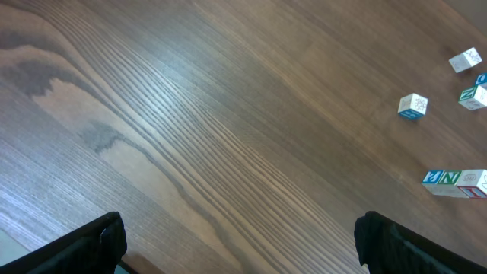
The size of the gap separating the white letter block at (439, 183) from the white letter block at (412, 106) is 9.3 centimeters.
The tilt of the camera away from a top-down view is 14°.
